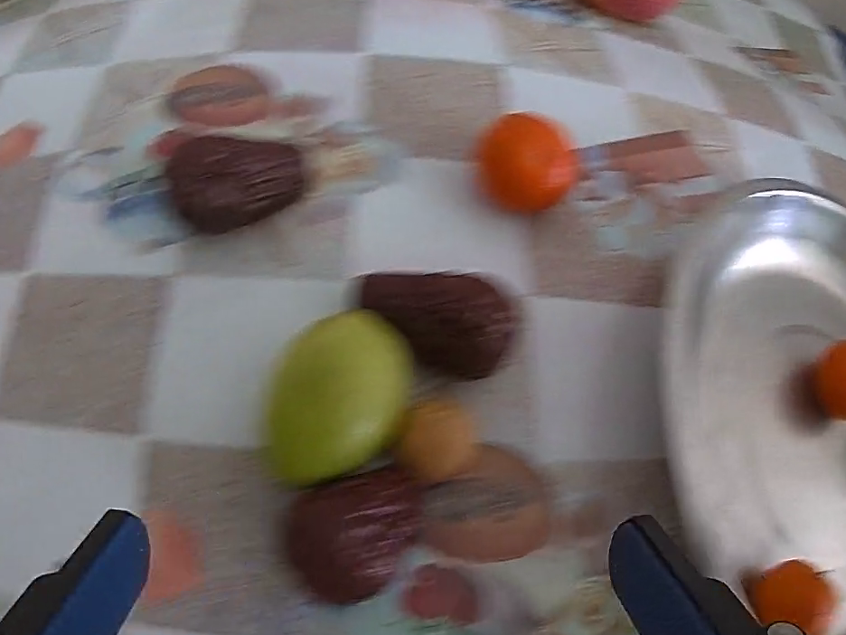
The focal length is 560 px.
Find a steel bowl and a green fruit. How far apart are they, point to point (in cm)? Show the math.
Steel bowl: at (779, 276), depth ≈ 21.2 cm
Green fruit: at (343, 378), depth ≈ 14.8 cm
Offset across the image ≈ 20.6 cm
Depth offset = 21.2 − 14.8 = 6.4 cm
Distance = √(offset across the image² + depth offset²) = √(20.6² + 6.4²) = 21.6 cm
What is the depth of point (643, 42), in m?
0.27
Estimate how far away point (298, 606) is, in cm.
15.5
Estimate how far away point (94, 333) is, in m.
0.18
